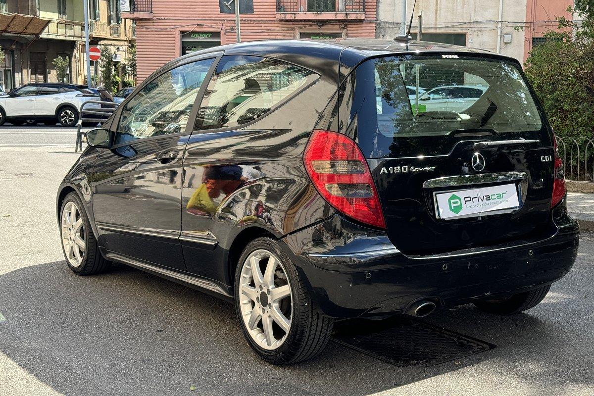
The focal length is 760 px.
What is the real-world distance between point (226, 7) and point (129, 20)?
46459 mm

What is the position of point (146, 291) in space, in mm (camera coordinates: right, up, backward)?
(-1083, -676, -5512)

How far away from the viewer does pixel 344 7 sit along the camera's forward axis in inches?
1405

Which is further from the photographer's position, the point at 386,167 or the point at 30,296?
the point at 30,296

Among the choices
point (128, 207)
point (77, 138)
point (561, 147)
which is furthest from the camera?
point (77, 138)

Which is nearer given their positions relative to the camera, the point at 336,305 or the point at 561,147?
the point at 336,305

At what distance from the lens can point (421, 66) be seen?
12.7 feet

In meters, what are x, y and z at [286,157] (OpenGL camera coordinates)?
(-0.05, 0.20, -3.80)

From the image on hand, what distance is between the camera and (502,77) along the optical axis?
4195 millimetres

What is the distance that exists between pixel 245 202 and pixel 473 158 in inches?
46.3

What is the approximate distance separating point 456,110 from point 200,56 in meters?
1.76

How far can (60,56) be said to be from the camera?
48.9 meters

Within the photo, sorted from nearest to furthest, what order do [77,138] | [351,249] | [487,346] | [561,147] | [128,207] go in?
[351,249] < [487,346] < [128,207] < [561,147] < [77,138]

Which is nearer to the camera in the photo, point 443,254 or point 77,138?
point 443,254

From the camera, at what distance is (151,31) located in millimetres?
37250

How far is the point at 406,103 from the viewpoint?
370 centimetres

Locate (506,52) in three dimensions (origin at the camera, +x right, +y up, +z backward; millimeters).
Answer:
(9494, 6618, -34719)

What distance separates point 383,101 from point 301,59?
1.88 ft

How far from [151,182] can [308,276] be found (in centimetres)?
157

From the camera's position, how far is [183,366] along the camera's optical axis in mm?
4000

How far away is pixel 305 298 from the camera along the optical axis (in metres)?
3.71

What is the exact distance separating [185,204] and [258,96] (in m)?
0.80

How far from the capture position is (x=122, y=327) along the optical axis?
466 centimetres
